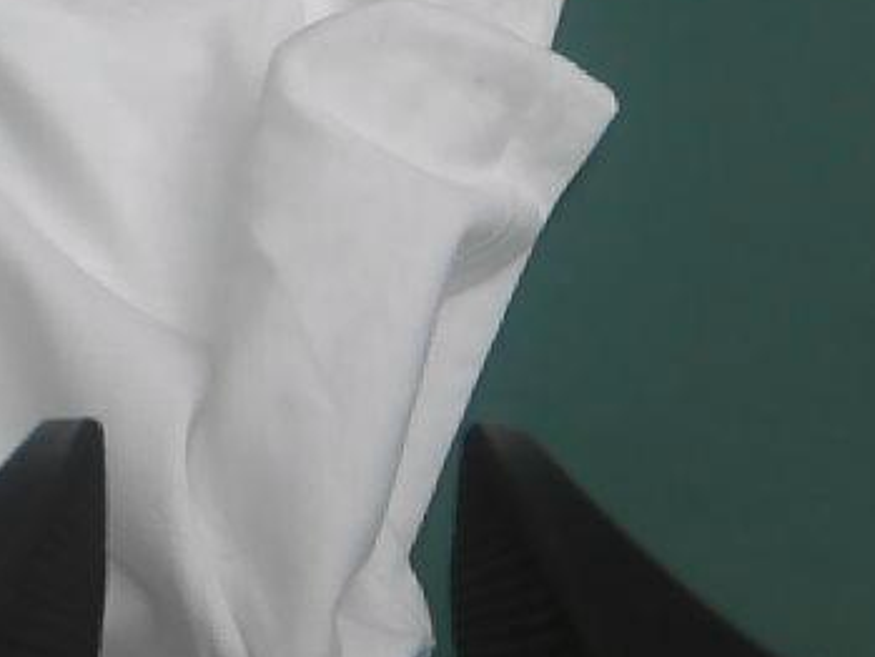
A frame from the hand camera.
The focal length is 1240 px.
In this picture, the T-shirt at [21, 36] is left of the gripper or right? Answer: That's left.
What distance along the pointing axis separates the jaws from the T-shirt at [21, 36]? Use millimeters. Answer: 240 millimeters.
